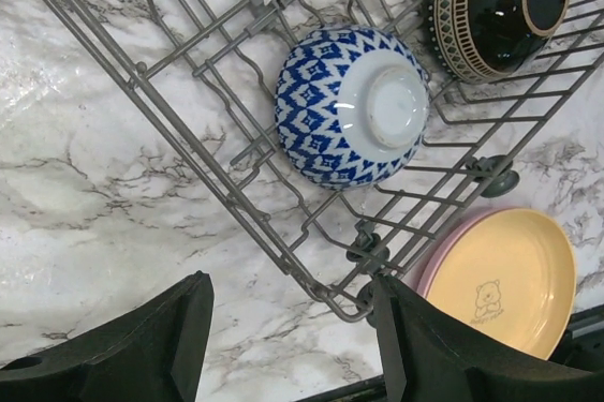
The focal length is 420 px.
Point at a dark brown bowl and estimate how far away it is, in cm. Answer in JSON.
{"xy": [498, 18], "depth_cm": 29.0}
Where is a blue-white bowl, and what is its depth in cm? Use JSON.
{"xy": [351, 104], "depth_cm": 25.2}
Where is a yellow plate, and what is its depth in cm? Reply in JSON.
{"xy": [501, 281], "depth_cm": 42.9}
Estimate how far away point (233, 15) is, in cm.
26.3
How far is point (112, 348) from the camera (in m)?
0.08
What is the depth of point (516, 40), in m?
0.30
